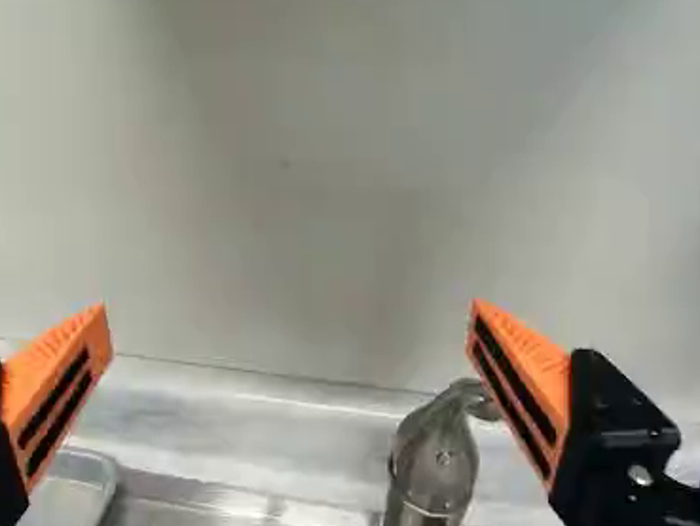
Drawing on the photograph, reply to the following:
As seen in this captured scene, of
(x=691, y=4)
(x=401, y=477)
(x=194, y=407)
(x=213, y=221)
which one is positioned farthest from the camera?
(x=194, y=407)

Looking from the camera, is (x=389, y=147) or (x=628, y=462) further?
(x=389, y=147)

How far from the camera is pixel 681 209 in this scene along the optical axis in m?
0.294

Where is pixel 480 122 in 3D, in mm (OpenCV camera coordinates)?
(73, -80, 263)

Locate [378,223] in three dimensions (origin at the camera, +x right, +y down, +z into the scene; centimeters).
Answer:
(1.8, -2.7, 30.9)

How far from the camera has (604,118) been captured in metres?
0.260

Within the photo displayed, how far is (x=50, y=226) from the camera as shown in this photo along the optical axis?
12.78 inches

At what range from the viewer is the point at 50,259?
0.344 metres

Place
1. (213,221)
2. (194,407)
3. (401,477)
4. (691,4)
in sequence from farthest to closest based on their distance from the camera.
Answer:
(194,407)
(213,221)
(401,477)
(691,4)

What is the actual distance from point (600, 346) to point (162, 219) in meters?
0.332

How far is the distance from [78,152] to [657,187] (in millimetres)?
363

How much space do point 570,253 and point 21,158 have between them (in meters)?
0.380

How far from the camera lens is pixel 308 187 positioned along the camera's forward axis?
11.56 inches

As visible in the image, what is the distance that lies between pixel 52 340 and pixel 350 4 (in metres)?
0.206

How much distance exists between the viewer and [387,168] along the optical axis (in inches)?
11.15

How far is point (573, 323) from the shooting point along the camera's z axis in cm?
35.3

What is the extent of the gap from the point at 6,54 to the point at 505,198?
1.065 ft

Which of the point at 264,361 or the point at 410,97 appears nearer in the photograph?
the point at 410,97

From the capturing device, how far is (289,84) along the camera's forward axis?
252mm

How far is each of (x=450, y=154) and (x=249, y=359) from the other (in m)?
0.244

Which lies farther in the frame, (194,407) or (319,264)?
(194,407)

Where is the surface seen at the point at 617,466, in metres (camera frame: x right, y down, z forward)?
(0.062, 0.047, 0.123)

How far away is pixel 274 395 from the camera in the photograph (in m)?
0.400
